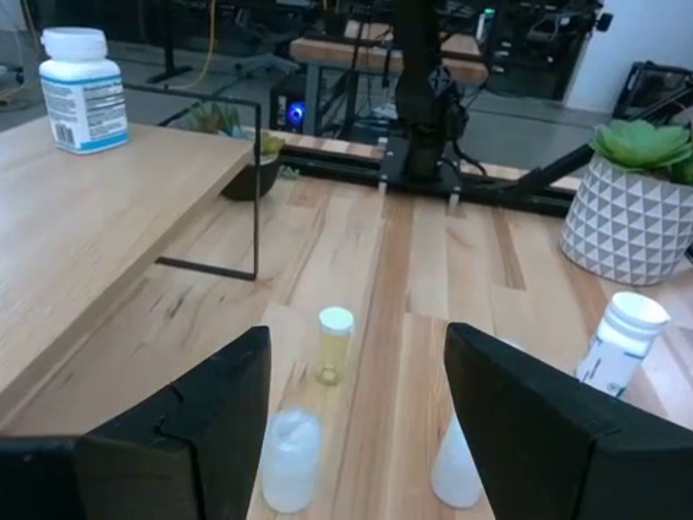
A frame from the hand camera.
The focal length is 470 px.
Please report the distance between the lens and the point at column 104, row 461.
It's about 3.7 cm away.
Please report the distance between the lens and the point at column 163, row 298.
It's about 44.2 cm away.
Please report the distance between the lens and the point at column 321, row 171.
It's about 74.0 cm away.
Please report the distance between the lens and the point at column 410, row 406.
It's about 37.1 cm away.
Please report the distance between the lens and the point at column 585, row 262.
It's about 58.5 cm away.
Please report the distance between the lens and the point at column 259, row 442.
It's about 9.0 cm away.
